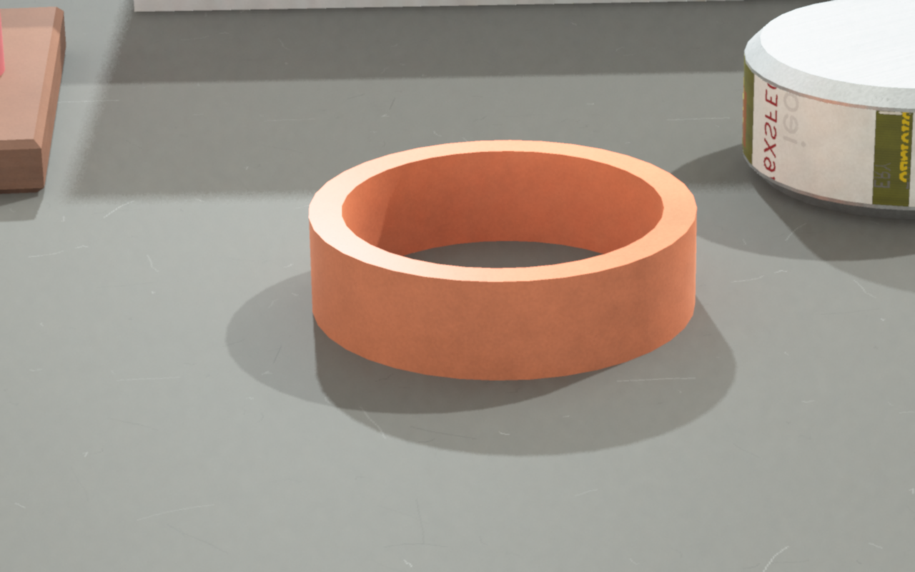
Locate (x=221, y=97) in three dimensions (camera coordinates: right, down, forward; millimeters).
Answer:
(-68, -54, 831)

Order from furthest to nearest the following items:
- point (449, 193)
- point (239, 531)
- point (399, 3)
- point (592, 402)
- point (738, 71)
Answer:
point (399, 3), point (738, 71), point (449, 193), point (592, 402), point (239, 531)

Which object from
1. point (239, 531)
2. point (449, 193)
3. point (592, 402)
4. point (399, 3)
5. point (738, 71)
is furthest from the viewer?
point (399, 3)

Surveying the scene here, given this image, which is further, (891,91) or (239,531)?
(891,91)

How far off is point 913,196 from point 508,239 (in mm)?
102

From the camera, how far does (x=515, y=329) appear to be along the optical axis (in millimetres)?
644

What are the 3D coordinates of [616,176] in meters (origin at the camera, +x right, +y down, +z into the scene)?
(0.039, -0.027, 0.706)

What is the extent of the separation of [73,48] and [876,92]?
270 mm

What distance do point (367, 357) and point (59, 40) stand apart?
0.224m

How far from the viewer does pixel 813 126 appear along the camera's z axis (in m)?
0.730

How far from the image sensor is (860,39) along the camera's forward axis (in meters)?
0.755

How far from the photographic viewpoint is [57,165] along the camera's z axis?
2.563ft

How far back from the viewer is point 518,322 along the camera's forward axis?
0.644 metres

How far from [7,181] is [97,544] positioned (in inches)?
7.91

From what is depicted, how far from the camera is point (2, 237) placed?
734 mm

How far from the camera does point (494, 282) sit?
2.099ft

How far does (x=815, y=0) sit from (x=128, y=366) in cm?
32.9

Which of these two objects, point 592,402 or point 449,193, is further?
point 449,193

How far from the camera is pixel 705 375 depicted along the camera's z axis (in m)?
0.650

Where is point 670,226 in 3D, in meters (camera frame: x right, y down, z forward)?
(0.049, -0.014, 0.668)

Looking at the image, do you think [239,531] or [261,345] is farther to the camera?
[261,345]

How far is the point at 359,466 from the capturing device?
610 mm

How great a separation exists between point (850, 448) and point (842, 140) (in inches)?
5.24
